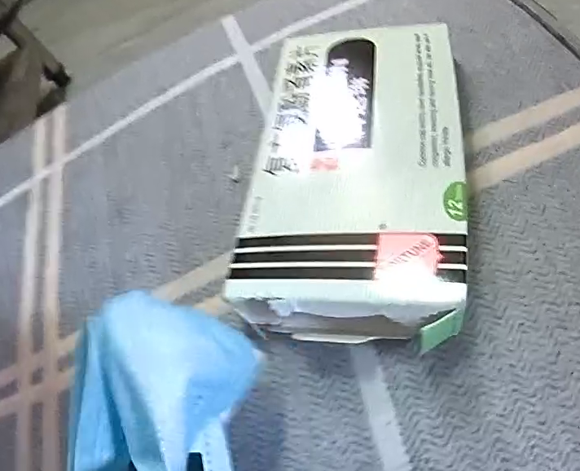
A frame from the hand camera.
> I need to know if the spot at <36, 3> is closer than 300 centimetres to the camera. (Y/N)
Y.
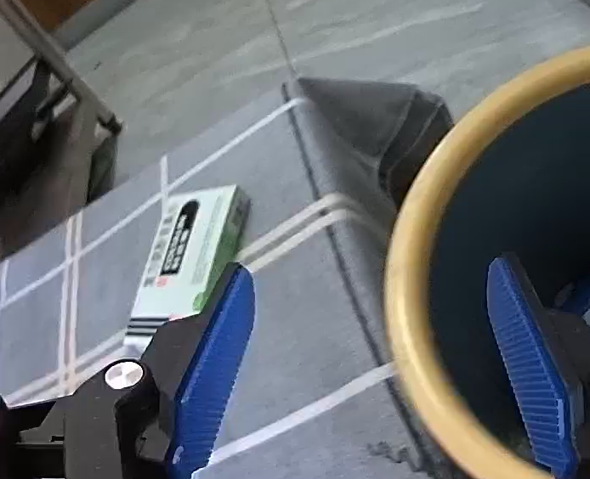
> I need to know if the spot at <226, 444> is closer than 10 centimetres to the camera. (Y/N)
N.
